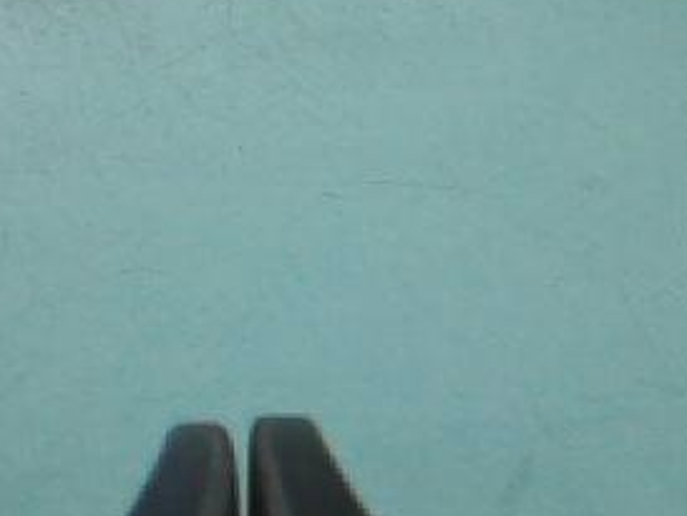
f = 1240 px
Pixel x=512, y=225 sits 36 cm from the camera.
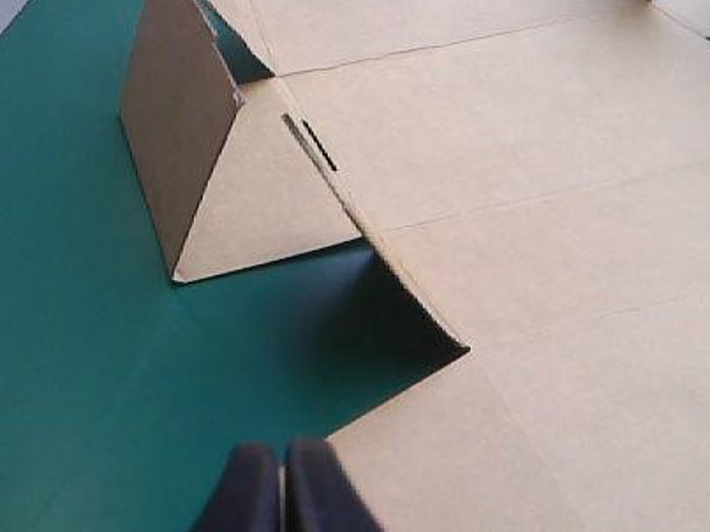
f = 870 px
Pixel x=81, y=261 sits 43 cm from the camera.
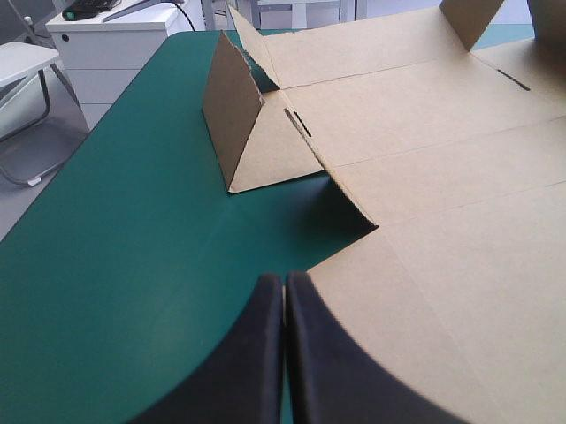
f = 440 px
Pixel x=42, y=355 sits 31 cm from the camera.
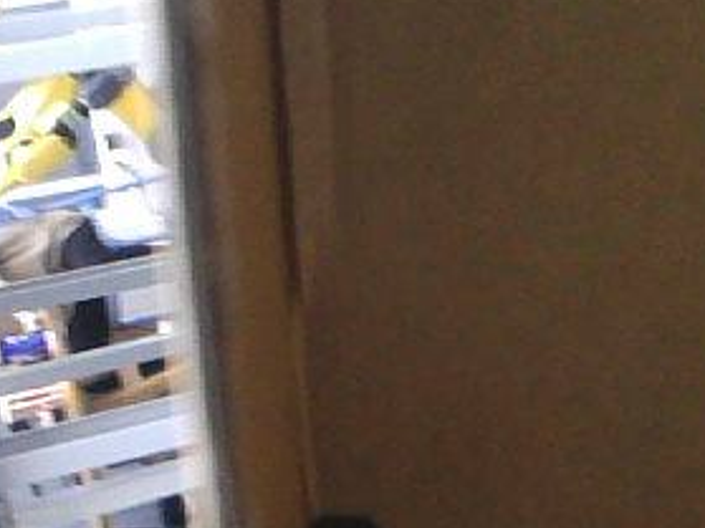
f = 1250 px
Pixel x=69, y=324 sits 298 cm from the camera.
